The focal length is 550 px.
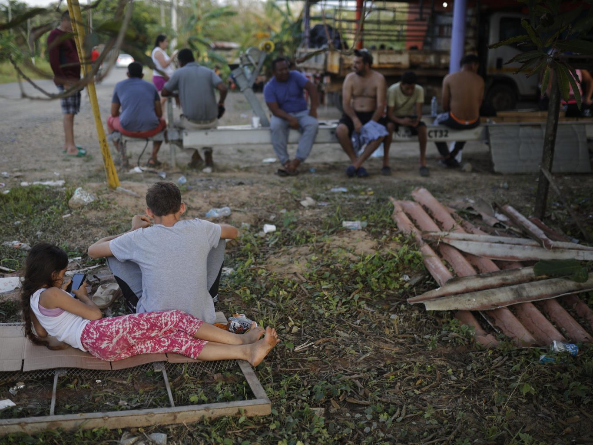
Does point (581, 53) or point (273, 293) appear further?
point (273, 293)

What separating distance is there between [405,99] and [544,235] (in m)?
3.60

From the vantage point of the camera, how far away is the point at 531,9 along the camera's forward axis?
3.32 meters

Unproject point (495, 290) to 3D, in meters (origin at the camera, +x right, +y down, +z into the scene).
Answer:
(1.36, 0.46, 3.80)

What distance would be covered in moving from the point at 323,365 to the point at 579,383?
1.41m

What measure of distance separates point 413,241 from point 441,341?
1.19 metres

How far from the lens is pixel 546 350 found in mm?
3424

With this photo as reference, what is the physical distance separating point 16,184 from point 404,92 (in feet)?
16.4

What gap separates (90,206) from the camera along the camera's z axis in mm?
5192

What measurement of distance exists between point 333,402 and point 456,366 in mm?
858

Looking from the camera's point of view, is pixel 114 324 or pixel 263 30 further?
pixel 263 30

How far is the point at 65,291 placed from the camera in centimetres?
286

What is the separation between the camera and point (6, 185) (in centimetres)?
590

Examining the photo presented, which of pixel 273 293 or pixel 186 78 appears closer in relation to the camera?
pixel 273 293

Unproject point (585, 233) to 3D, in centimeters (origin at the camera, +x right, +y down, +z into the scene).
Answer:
(253, 10, 489)

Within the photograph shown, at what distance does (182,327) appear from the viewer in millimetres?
2943

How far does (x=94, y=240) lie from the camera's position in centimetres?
463

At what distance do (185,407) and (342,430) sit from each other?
77cm

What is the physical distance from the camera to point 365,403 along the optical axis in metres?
2.91

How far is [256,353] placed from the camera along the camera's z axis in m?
3.04

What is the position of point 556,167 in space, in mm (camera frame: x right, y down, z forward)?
(3550, -756, 7604)

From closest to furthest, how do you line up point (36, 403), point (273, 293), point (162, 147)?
point (36, 403) < point (273, 293) < point (162, 147)

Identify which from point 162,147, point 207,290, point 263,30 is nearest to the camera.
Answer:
point 207,290
